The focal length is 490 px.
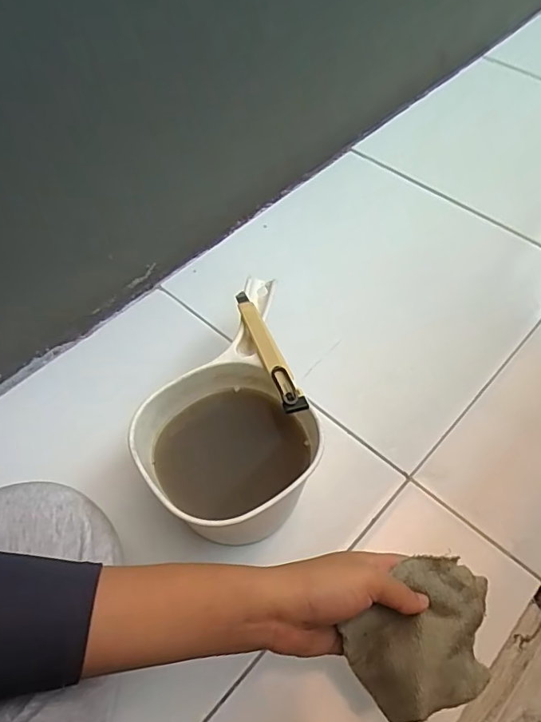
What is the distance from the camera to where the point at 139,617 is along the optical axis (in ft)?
0.910

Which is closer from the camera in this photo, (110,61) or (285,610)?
(285,610)

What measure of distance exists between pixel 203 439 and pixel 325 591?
0.243m

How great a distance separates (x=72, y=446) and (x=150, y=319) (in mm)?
184

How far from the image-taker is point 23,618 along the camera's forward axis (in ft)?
0.899

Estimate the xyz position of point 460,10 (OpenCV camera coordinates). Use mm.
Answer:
(391, -712, 1056)

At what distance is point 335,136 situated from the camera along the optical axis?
77.7 centimetres

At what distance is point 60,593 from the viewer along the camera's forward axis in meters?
0.290

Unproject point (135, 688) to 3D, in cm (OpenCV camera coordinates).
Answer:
(-11.2, 27.2, 39.2)

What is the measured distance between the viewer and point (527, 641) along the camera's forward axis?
410 mm

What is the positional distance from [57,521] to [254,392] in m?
0.200

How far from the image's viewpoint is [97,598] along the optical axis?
0.933 feet

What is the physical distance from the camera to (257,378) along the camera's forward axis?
0.456 meters

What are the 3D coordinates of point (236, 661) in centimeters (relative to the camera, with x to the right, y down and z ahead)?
(-2.9, 25.5, 39.9)

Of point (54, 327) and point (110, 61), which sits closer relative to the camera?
point (110, 61)

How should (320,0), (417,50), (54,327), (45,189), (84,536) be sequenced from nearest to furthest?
(84,536)
(45,189)
(54,327)
(320,0)
(417,50)

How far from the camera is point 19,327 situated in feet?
1.812

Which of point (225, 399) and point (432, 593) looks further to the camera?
point (225, 399)

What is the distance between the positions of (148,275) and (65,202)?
175mm

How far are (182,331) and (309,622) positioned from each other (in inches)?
16.76

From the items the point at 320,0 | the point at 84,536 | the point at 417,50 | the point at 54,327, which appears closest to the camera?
the point at 84,536

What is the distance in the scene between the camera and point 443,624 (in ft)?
0.994

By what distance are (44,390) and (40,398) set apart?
0.41 inches
